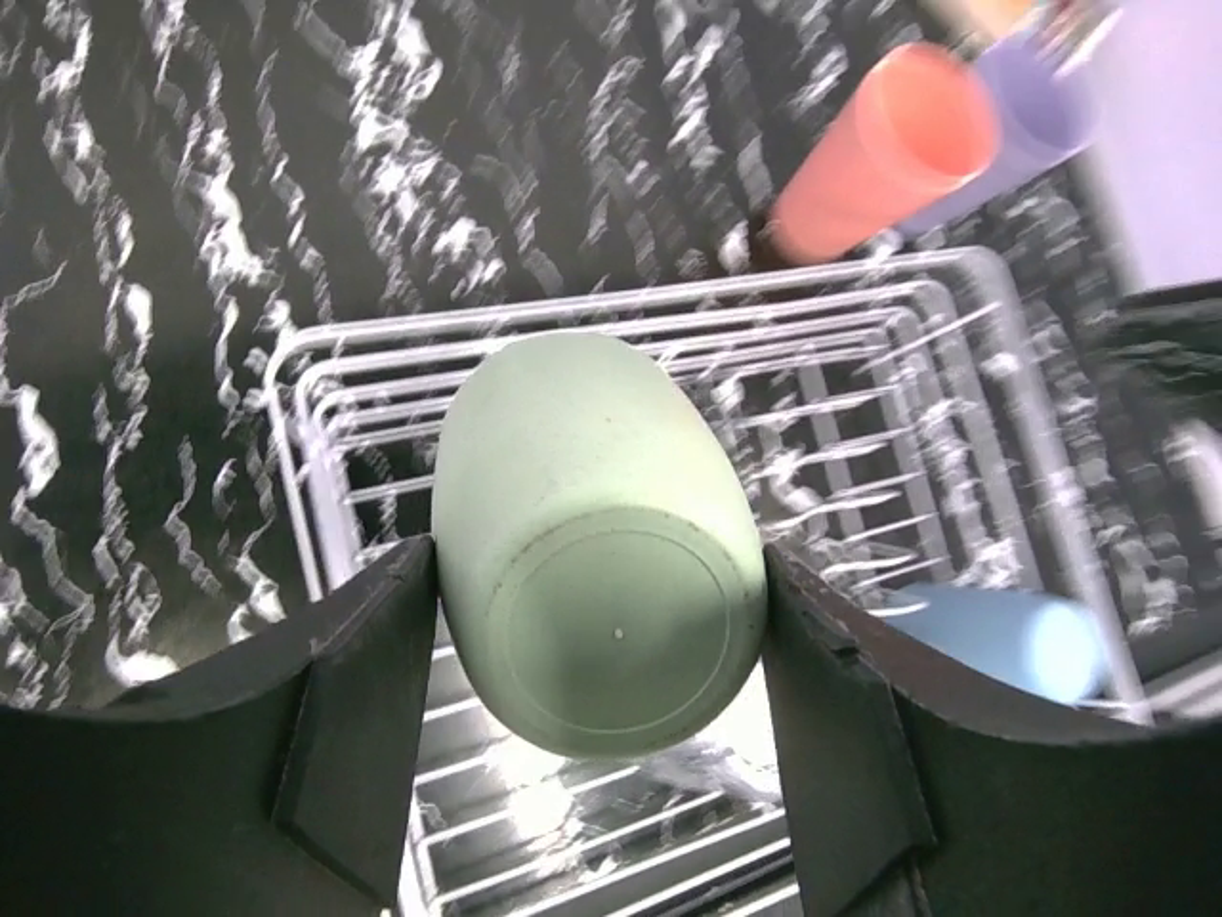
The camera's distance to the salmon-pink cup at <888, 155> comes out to 41.7 centimetres.
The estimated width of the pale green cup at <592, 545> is 5.4 centimetres.
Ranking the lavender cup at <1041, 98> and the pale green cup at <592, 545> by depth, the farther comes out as the lavender cup.
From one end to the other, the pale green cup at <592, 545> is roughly 8.9 centimetres.
